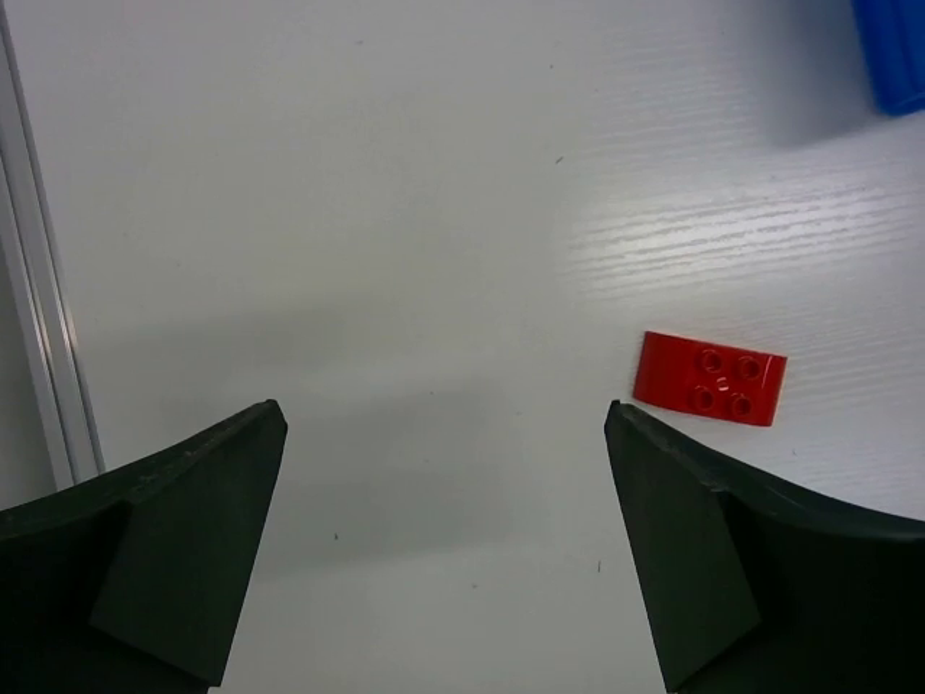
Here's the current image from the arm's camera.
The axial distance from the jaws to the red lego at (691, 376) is 0.068 m.
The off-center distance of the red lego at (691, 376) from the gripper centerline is 0.106 m right.
